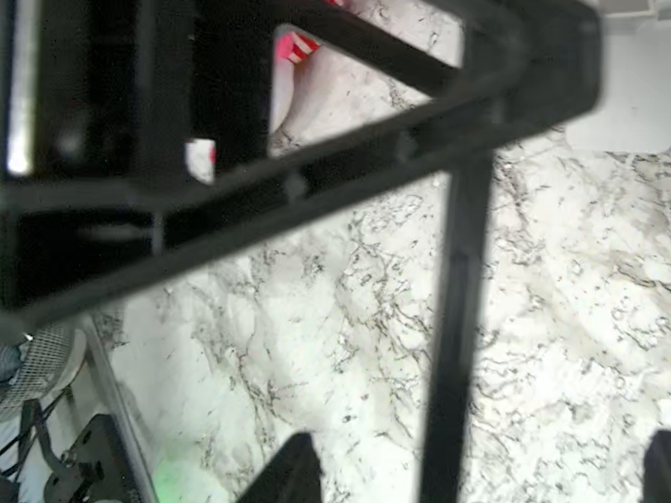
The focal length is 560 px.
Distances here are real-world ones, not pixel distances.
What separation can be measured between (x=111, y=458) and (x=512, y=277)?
32.6cm

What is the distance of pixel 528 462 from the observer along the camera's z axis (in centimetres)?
28.2

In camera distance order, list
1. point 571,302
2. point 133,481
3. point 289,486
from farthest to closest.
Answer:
point 133,481 → point 571,302 → point 289,486

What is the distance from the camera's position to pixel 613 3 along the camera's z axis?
0.873ft

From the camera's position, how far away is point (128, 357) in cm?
53.8

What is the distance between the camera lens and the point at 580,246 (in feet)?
0.953

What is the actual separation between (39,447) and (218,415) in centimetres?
17.4

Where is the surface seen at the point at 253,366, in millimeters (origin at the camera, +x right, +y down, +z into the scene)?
(-51, 71, 435)

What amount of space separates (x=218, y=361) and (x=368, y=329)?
5.39 inches

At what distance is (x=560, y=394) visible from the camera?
279 mm

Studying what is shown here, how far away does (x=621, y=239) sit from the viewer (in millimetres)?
275

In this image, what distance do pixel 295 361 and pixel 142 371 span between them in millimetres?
164

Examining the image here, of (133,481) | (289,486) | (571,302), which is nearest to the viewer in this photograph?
(289,486)

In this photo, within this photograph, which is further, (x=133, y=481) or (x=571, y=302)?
(x=133, y=481)

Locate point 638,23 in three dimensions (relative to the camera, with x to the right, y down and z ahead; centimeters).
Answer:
(18.1, -12.7, 29.0)

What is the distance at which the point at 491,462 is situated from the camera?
0.296 meters

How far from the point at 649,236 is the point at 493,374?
0.360ft

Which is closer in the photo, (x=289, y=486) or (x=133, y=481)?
(x=289, y=486)

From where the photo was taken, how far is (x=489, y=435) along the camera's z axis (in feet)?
0.984

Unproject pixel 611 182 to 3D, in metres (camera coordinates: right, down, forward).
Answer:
(0.154, -0.034, 0.286)

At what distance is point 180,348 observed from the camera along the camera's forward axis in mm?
495

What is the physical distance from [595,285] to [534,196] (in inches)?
2.51
